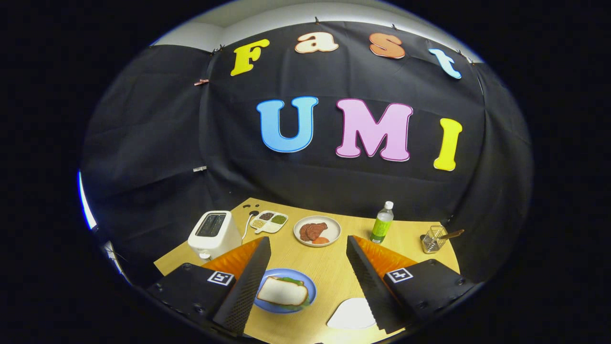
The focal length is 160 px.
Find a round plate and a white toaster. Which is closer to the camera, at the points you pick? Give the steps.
Round plate: pixel (330, 228), depth ≈ 64.9 cm
White toaster: pixel (213, 233), depth ≈ 38.3 cm
Comparison: 38.3 < 64.9
Closer to the camera: white toaster
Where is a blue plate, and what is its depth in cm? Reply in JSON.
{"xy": [309, 285], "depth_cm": 35.1}
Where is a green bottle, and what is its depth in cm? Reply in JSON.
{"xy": [381, 222], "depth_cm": 50.0}
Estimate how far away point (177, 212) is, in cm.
72.9
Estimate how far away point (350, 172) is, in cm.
73.5
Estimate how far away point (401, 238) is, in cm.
54.7
